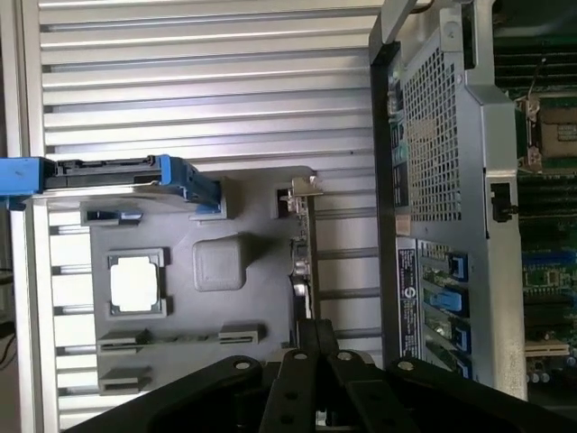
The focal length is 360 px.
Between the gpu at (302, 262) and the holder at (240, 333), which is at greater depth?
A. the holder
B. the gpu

A

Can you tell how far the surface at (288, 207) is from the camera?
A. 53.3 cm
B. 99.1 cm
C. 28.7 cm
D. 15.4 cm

C

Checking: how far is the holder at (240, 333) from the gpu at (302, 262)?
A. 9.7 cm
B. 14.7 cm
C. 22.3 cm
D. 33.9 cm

A

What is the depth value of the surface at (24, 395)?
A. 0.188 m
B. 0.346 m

B

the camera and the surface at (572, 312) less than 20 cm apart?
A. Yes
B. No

B

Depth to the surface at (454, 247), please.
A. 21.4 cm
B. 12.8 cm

A

